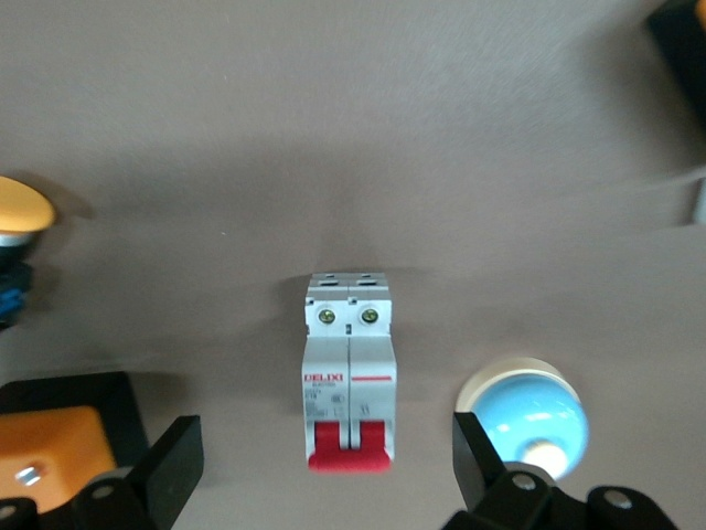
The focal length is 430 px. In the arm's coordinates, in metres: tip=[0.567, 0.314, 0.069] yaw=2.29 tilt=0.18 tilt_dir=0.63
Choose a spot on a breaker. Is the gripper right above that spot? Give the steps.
Breaker: at (350, 374)
Where the gripper would land: (329, 407)
Offset right in the image: about 0.009 m
Offset up in the image: about 0.015 m
Image right, in the arm's axes = (cos(yaw), sin(yaw)) = (cos(2.29), sin(2.29)) = (-0.659, 0.752)
Image up, in the arm's axes = (-sin(yaw), cos(yaw)) = (-0.752, -0.659)
Move = offset right * image right + offset up * image up = 0.009 * (-0.659, 0.752) + 0.015 * (-0.752, -0.659) = (-0.017, -0.003) m
Goal = tip + move = (0.567, 0.314) + (-0.017, -0.003) = (0.550, 0.311) m
Distance to move = sqrt((-0.017)^2 + (-0.003)^2) = 0.017 m
Lined up (within 0.02 m)? 0.017 < 0.02, so yes
